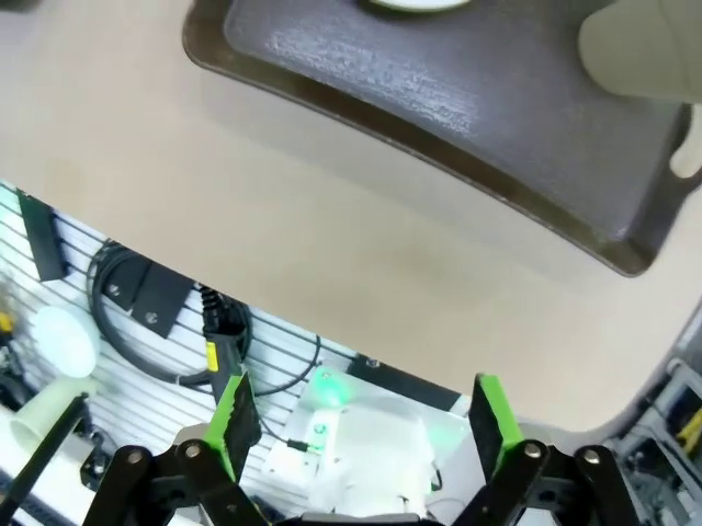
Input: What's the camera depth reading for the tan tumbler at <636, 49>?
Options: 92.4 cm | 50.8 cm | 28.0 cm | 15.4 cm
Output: 15.4 cm
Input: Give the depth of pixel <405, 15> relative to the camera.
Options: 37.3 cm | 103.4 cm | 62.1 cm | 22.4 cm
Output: 22.4 cm
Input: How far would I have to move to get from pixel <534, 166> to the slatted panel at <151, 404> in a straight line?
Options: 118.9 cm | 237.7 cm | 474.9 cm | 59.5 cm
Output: 59.5 cm
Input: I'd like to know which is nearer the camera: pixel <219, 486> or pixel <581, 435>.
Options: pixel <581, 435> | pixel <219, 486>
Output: pixel <219, 486>
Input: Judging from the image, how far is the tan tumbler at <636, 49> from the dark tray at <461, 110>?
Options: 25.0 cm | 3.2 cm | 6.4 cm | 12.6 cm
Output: 12.6 cm
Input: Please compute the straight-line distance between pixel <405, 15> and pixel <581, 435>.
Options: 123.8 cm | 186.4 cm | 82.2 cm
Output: 186.4 cm
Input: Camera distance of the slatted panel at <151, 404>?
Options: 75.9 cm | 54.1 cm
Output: 54.1 cm
